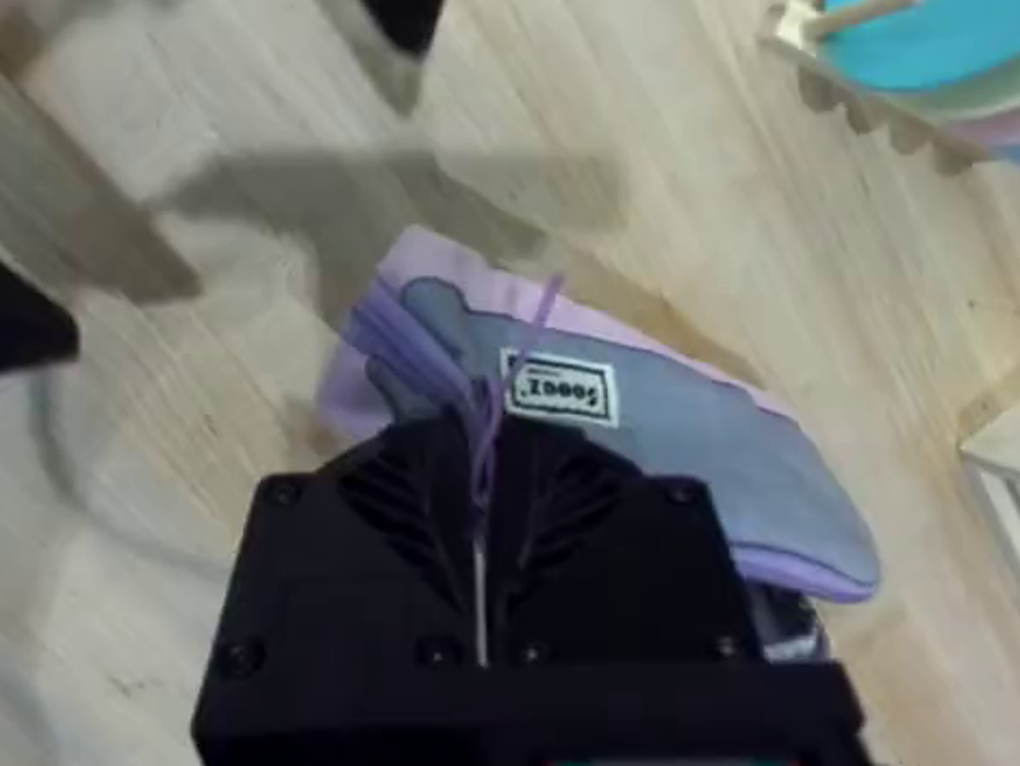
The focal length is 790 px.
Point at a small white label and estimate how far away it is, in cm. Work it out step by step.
Pixel: (563, 389)
Endpoints: (515, 381), (617, 398)
Size in pixels = √((617 - 515)² + (398 - 381)²) = 103 px
Actual size ≈ 2.8 cm
Distance = focal length × actual size / size in pixels = 790 × 2.8 / 103 = 21.5 cm
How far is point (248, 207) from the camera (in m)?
0.294
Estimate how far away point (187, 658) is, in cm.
32.7
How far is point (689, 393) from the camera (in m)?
0.218
